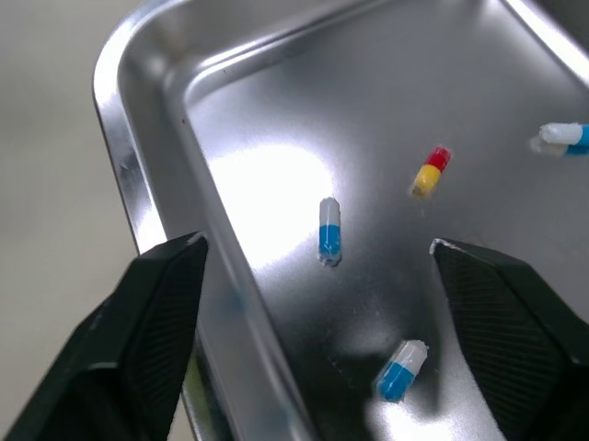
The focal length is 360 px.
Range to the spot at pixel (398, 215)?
14.1 centimeters
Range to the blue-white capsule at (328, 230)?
13.9 centimeters
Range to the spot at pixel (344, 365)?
12.4 centimeters
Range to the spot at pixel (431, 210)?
14.1 centimeters
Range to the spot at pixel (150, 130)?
14.9 centimeters
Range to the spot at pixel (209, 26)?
17.0 centimeters
